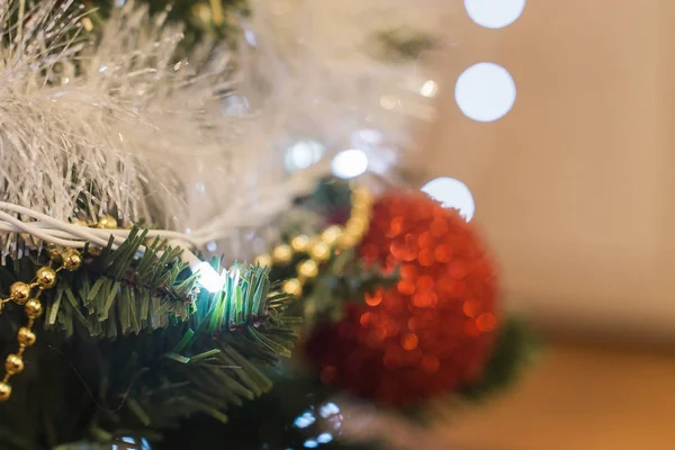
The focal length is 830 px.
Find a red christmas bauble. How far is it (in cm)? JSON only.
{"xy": [415, 309], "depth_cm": 31.6}
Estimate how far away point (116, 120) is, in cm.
25.1
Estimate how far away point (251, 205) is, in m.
0.305
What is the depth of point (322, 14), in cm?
34.7
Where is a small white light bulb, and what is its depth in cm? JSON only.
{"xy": [200, 268], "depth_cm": 24.0}
